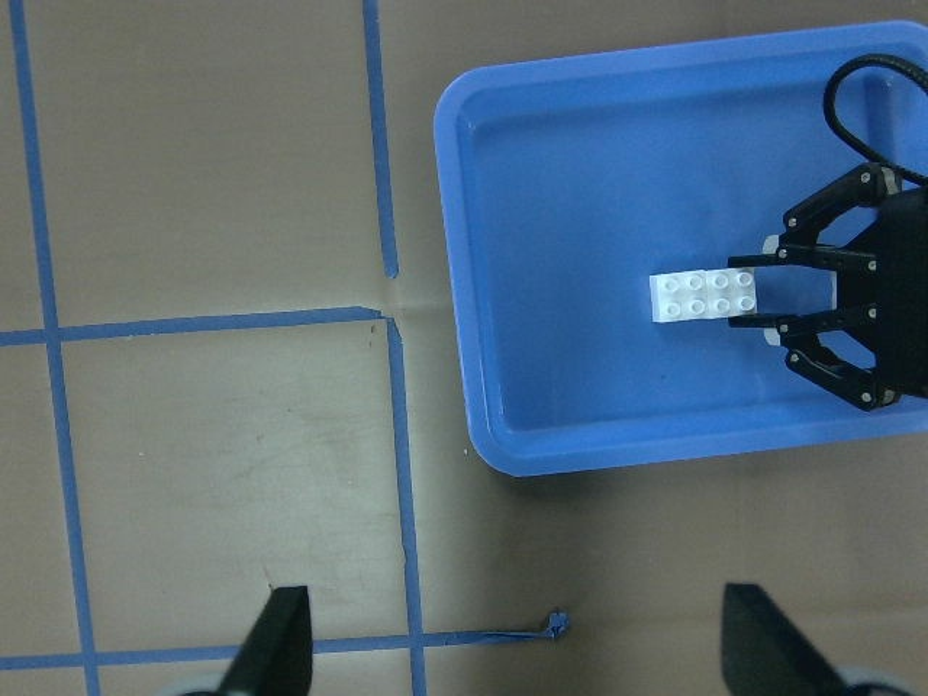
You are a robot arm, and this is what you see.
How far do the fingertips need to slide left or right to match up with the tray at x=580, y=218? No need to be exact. Right 63 millimeters.
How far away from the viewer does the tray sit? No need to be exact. Around 463 millimeters.
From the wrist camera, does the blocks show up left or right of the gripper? Right.
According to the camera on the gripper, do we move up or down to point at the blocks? Up.
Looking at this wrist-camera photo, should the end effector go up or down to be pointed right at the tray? Up.
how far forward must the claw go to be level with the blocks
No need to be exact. Around 296 millimeters.
